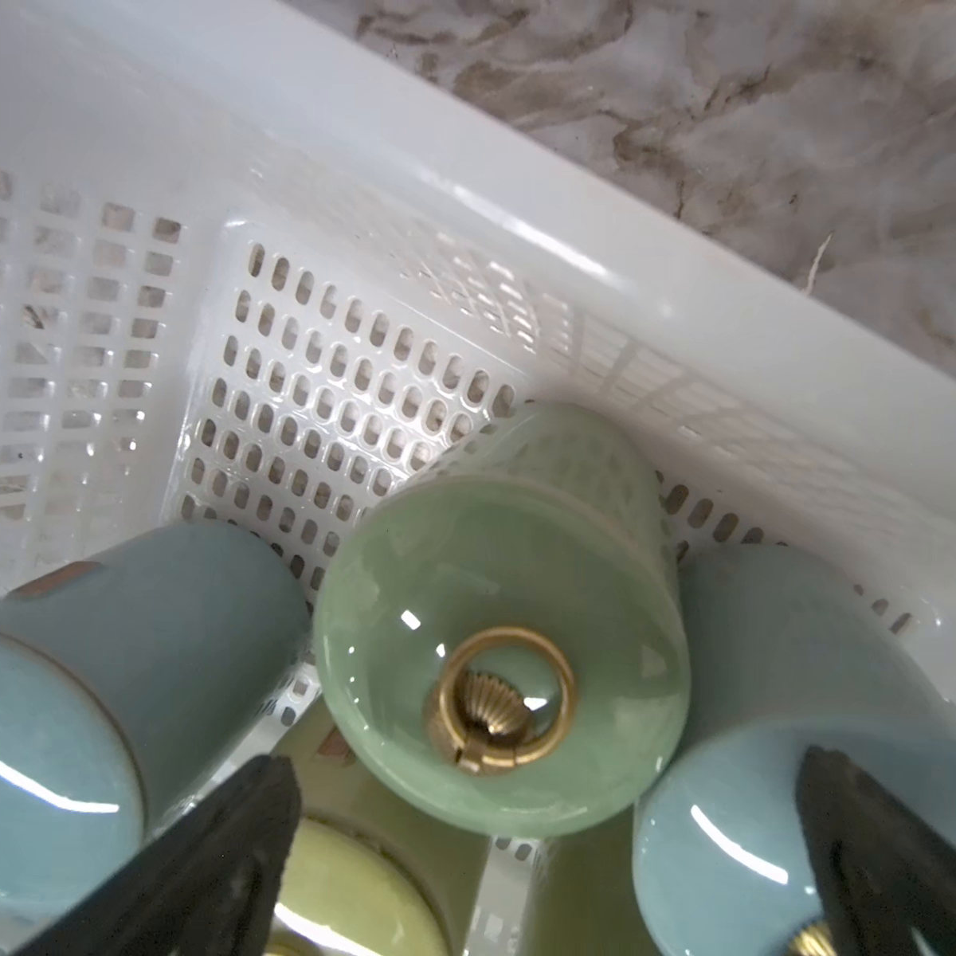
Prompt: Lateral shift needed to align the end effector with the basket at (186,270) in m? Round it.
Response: The lateral move that lines the hand up with the basket at (186,270) is 0.12 m to the left.

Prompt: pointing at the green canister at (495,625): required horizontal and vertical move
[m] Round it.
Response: Before approaching the green canister at (495,625), the arm must first move 0.01 m to the left and 0.02 m up.

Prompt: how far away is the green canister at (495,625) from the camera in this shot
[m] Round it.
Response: The camera's distance to the green canister at (495,625) comes out to 0.10 m.

